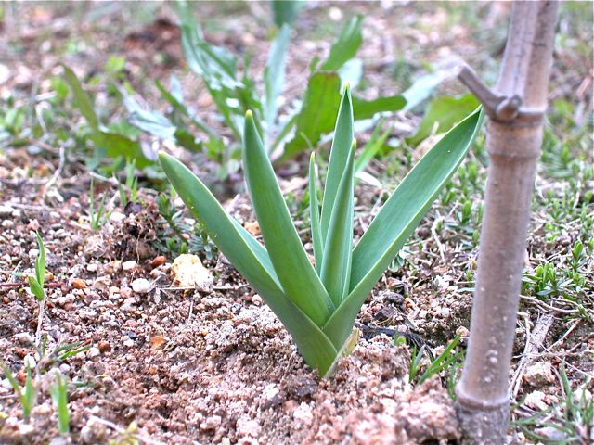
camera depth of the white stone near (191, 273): 20 inches
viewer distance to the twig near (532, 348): 18 inches
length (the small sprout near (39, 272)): 1 inch
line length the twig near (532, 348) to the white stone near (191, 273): 7 inches
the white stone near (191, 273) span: 1 inch
